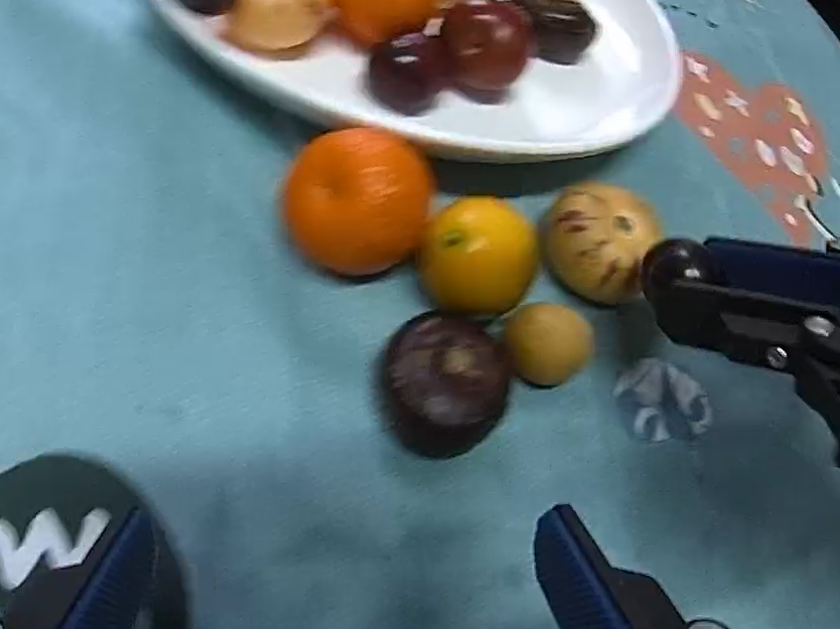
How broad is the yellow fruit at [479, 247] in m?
Roughly 0.037 m.
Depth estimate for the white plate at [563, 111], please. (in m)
Roughly 0.243 m.
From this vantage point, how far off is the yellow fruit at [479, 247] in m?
Roughly 0.176 m.
